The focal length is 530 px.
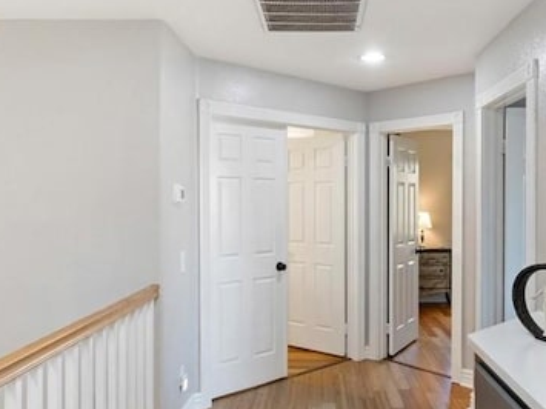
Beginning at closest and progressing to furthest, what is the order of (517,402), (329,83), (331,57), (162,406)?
1. (517,402)
2. (162,406)
3. (331,57)
4. (329,83)

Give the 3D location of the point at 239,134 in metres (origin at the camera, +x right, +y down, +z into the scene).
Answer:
(-0.24, -0.52, 4.03)

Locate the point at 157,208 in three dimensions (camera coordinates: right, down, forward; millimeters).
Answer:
(-616, 24, 2975)

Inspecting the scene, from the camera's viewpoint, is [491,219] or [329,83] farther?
[329,83]

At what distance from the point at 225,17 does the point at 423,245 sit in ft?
17.2

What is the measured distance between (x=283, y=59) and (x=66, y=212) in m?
1.75

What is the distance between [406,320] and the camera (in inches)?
198

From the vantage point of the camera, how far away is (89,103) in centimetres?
306

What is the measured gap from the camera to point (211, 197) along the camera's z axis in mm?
3842

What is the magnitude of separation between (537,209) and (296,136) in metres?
2.91

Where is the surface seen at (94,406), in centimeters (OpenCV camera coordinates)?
(-71, 81, 219)

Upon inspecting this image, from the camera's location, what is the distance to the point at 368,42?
3303 mm

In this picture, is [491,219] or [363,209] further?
[363,209]

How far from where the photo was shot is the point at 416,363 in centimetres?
455

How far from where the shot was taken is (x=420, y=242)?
736 cm

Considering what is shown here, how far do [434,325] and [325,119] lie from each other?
3035 mm

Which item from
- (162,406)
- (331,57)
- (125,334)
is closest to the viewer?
(125,334)

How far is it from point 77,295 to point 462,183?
2.77 m

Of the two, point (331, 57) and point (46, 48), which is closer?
point (46, 48)

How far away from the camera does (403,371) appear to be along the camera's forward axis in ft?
14.3

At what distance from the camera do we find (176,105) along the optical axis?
3.30 m

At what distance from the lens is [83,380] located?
2.08 m

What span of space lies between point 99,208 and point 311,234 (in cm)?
237
